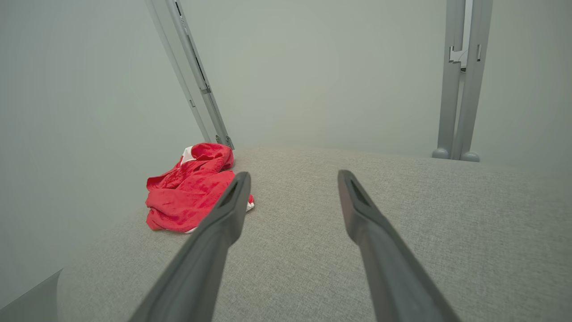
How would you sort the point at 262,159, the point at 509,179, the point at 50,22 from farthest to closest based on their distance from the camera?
the point at 50,22
the point at 262,159
the point at 509,179

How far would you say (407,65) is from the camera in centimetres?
56.9

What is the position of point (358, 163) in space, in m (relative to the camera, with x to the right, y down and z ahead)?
(0.132, 0.006, 0.399)

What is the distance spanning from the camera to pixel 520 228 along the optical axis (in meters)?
0.209

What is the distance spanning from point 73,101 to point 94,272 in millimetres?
725

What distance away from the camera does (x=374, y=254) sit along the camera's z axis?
0.232 feet

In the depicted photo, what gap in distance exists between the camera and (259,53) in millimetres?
838

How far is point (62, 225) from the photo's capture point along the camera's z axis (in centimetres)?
75.6

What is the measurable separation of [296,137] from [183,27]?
739mm

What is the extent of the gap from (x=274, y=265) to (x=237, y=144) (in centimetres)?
102.0

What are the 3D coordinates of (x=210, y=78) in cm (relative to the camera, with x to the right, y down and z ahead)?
(-37.0, -40.3, 108.7)

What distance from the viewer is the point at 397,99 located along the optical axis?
24.54 inches

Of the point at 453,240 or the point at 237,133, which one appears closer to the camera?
the point at 453,240

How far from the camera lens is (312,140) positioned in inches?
34.72

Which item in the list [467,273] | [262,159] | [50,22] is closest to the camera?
[467,273]

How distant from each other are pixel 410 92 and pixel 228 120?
86.3 cm

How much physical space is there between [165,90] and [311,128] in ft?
2.238

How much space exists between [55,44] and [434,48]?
45.08 inches

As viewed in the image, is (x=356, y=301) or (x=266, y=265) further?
(x=266, y=265)

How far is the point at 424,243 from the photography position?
0.222 m

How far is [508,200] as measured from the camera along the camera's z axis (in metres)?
0.245

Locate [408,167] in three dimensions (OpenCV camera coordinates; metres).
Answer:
(0.199, 0.013, 0.354)
